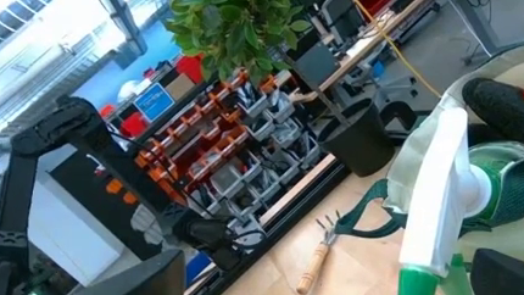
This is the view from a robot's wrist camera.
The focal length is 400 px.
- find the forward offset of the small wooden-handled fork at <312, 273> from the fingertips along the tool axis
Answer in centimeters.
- Approx. 37.9 cm.
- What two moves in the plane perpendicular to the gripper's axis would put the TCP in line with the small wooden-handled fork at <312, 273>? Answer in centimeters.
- Right: 2.1 cm / down: 23.5 cm.
